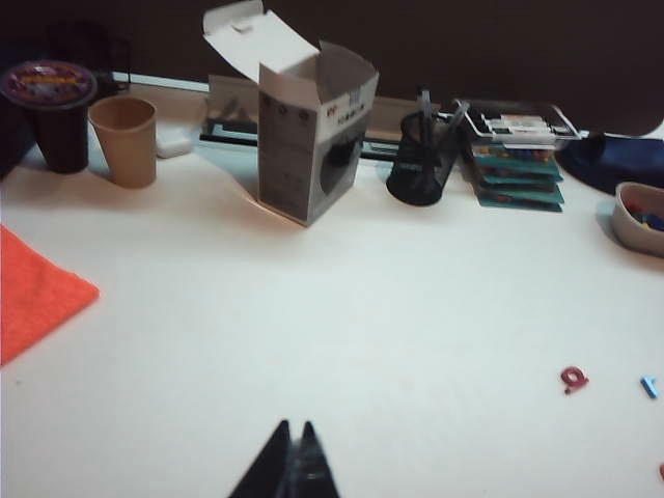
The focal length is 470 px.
If you stretched a string from the paper cup seen at x=126, y=140 straight to the spot at pixel x=184, y=184, how long would it be? Round it.
=> 10 cm
I need to know: is the spot at pixel x=221, y=445 over 60 cm from the camera?
=> no
Give the depth of the paper cup seen at x=126, y=140 relative to the camera. Round it.
=> 54 cm
Judge whether the orange cloth seen at x=36, y=296 lies more than 100 cm away from the camera.
=> no
